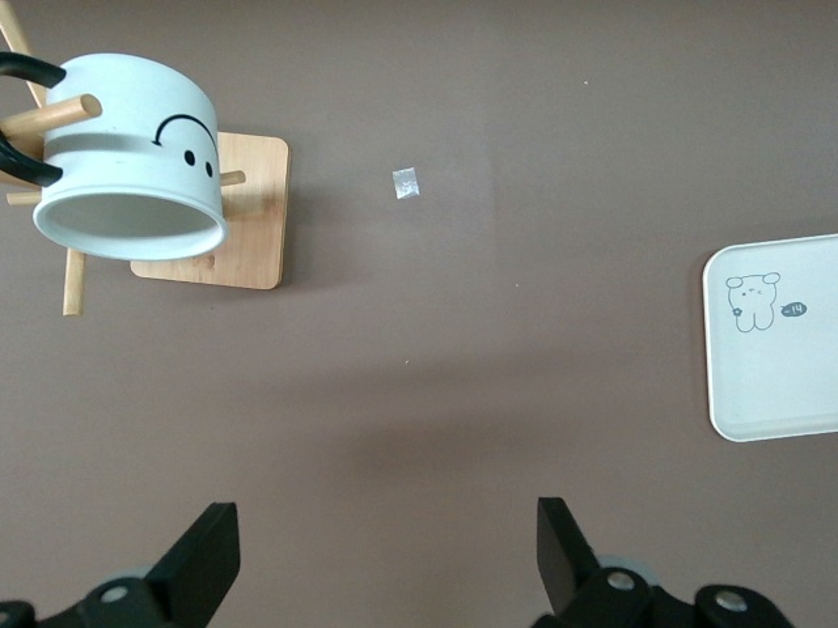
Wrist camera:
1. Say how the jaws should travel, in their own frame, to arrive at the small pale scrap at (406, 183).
It's 8 mm to the left, 174 mm up and 394 mm forward in the gripper's frame.
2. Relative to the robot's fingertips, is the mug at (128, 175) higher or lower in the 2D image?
In the 2D image, the mug at (128, 175) appears higher than the robot's fingertips.
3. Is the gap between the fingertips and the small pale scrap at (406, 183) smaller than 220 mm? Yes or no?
No
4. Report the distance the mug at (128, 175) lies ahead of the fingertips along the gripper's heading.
98 mm or so.
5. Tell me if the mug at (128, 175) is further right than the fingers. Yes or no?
No
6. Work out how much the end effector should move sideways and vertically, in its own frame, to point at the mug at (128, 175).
The alignment correction needed for the mug at (128, 175) in the tool frame is 137 mm to the left and 126 mm up.
